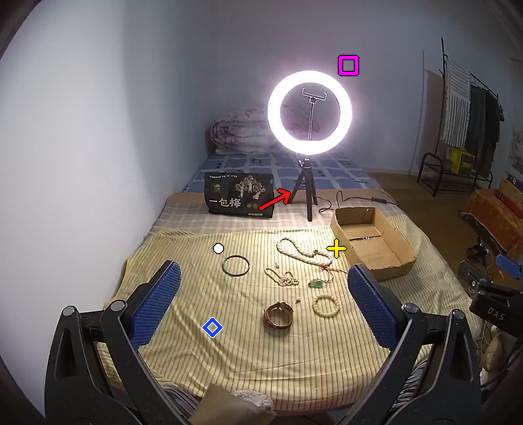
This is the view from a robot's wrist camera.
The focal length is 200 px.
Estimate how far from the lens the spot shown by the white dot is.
549 millimetres
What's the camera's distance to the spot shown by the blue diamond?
347 millimetres
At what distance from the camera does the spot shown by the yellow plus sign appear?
537 millimetres
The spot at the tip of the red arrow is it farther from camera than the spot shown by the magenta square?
no
